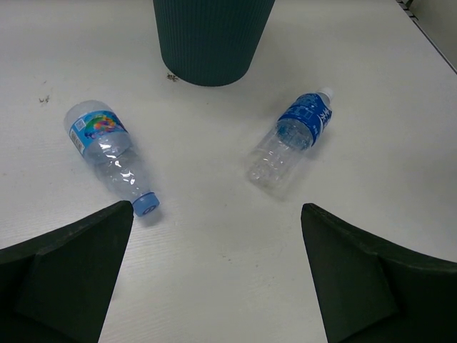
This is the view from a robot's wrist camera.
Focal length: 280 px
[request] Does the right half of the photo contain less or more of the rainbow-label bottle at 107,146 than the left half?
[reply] less
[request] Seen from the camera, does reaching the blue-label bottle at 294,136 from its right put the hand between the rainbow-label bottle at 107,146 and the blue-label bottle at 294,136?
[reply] no
